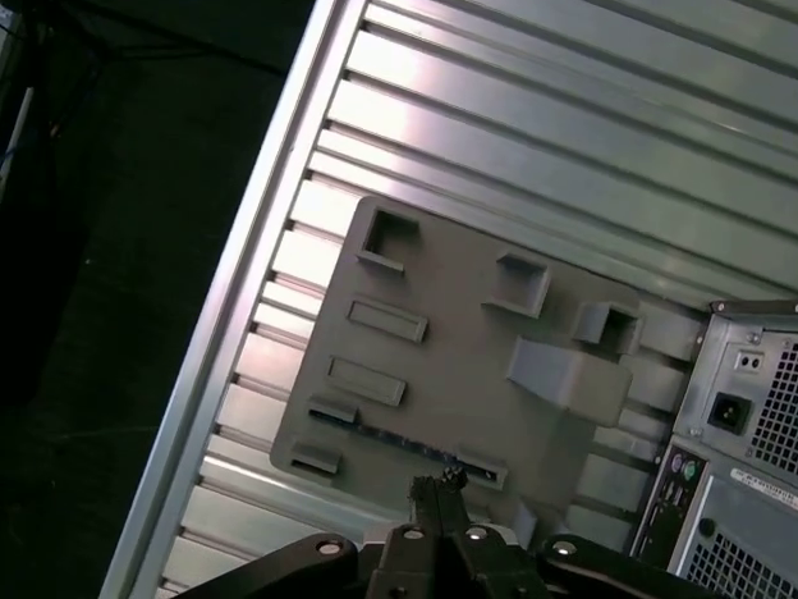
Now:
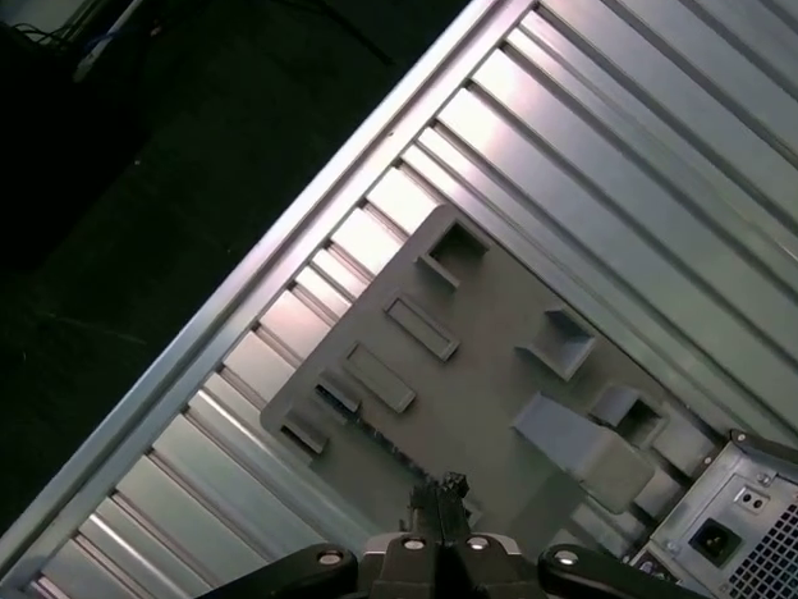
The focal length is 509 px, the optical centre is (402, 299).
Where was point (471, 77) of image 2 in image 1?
[345, 67]
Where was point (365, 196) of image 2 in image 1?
[289, 217]
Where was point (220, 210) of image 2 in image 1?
[182, 276]
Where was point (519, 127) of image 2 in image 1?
[409, 96]
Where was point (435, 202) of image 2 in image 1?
[357, 198]
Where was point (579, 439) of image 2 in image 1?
[557, 370]
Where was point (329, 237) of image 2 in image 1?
[270, 268]
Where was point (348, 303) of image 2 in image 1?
[311, 323]
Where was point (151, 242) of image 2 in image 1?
[129, 331]
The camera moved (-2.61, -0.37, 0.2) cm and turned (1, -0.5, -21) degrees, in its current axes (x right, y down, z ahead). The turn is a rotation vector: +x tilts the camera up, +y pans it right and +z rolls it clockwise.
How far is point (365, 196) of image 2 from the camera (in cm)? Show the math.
Match in image 1: (289, 217)
Lens distortion: small
With the camera's turn undone = (289, 217) rotated by (-1, 0.5, 21) degrees = (329, 192)
Disparity in x = 329 - 365 = -36 px
Pixels from centre = 329 - 402 = -73 px
Depth = (focal length * move right - pixels from centre * move ahead) / disparity = (509 * (-2.61) - (-73) * 0.2) / (-36) = (-1328.49 - (-14.6)) / (-36) = -1313.89 / (-36) = 36.5 cm
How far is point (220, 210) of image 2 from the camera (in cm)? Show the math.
Match in image 1: (182, 276)
Lens distortion: small
With the camera's turn undone = (182, 276) rotated by (-1, 0.5, 21) degrees = (209, 209)
Disparity in x = 209 - 220 = -11 px
Pixels from centre = 209 - 402 = -193 px
Depth = (focal length * move right - pixels from centre * move ahead) / disparity = (509 * (-2.61) - (-193) * 0.2) / (-11) = (-1328.49 - (-38.6)) / (-11) = -1289.89 / (-11) = 117.3 cm
